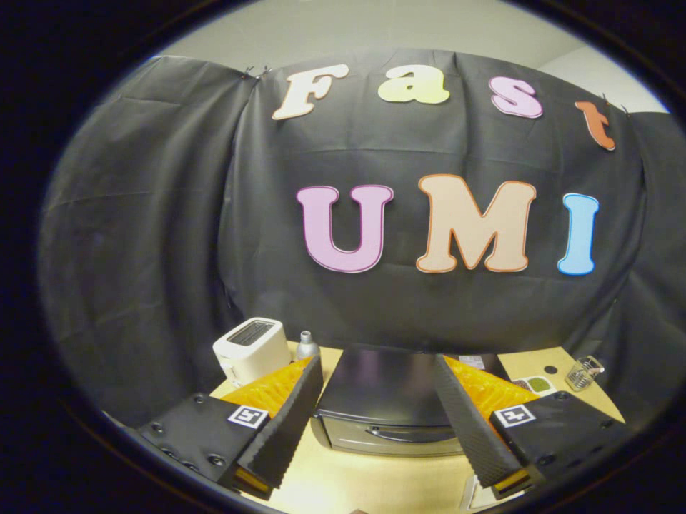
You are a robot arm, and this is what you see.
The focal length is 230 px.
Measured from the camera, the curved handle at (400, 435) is 22cm away.
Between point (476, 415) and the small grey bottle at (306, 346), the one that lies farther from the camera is the small grey bottle at (306, 346).
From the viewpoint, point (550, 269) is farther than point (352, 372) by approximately 15cm.
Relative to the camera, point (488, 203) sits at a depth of 55cm.
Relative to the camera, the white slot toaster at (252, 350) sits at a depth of 47cm.
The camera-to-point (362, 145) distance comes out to 64cm.
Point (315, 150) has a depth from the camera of 69cm.
